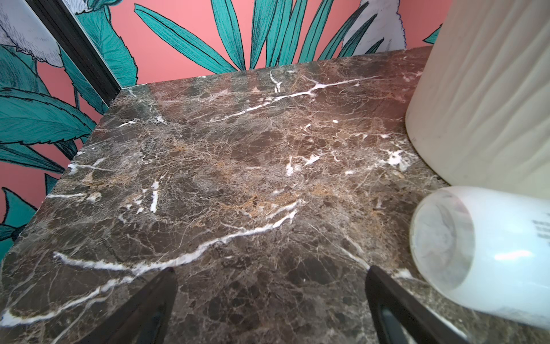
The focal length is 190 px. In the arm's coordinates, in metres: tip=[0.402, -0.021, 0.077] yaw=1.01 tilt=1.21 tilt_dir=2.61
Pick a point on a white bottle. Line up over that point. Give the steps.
White bottle: pixel (480, 232)
Spot straight below the gripper: (276, 303)
Gap right in the picture ≈ 0.109 m
Gap up in the picture ≈ 0.016 m
Picture right, in the arm's axes = (cos(yaw), sin(yaw)) = (cos(1.01), sin(1.01)) = (0.532, 0.847)
Picture up, in the arm's axes = (-sin(yaw), cos(yaw)) = (-0.847, 0.532)
Move = gap right * picture right + gap up * picture up = 0.109 * (0.532, 0.847) + 0.016 * (-0.847, 0.532) = (0.044, 0.101) m
New position = tip + move = (0.402, -0.021) + (0.044, 0.101) = (0.446, 0.080) m
Distance to move = sqrt(0.044^2 + 0.101^2) = 0.110 m
Lined up to begin with (within 0.02 m)? 0.110 >= 0.02, so no
